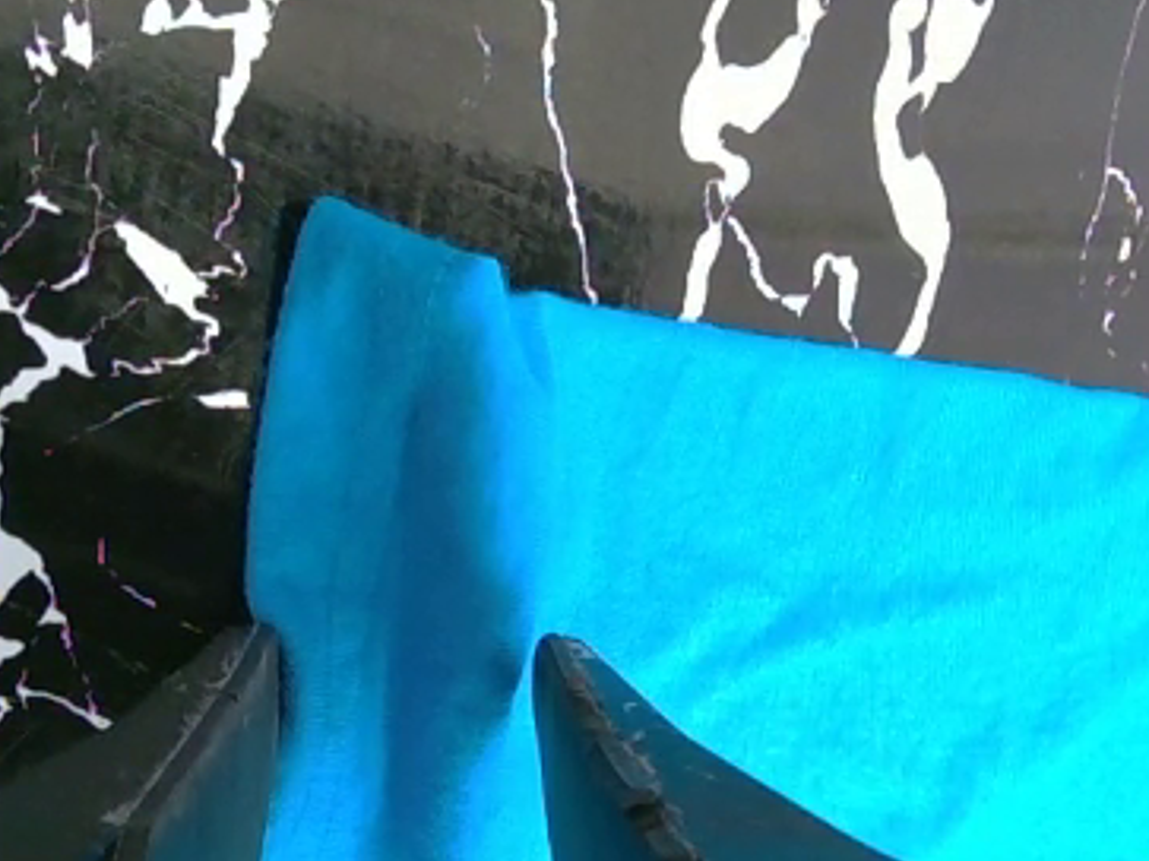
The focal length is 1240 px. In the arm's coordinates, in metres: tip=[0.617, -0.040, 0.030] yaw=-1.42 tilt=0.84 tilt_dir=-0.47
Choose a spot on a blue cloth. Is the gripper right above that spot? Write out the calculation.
Blue cloth: pixel (1052, 637)
Going straight down, the gripper lands at: (374, 646)
Offset right in the picture ≈ 0.153 m
Offset up in the picture ≈ -0.025 m
Picture right, in the arm's axes = (cos(yaw), sin(yaw)) = (cos(-1.42), sin(-1.42)) = (0.150, -0.989)
Picture up, in the arm's axes = (-sin(yaw), cos(yaw)) = (0.989, 0.150)
Move = offset right * picture right + offset up * picture up = 0.153 * (0.150, -0.989) + (-0.025) * (0.989, 0.150) = (-0.002, -0.155) m
Goal = tip + move = (0.617, -0.040) + (-0.002, -0.155) = (0.615, -0.195) m
Length of the move = sqrt((-0.002)^2 + (-0.155)^2) = 0.155 m
Lined up (within 0.02 m)? 0.155 >= 0.02, so no
